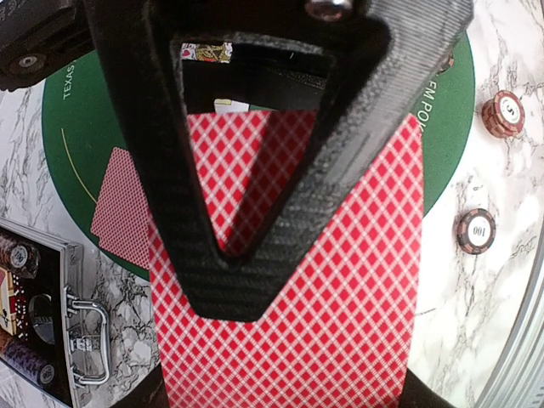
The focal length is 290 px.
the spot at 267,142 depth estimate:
2 in
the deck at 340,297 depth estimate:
2 in
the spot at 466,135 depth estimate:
8 in
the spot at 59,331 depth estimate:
9 in
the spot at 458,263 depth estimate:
9 in
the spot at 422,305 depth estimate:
9 in
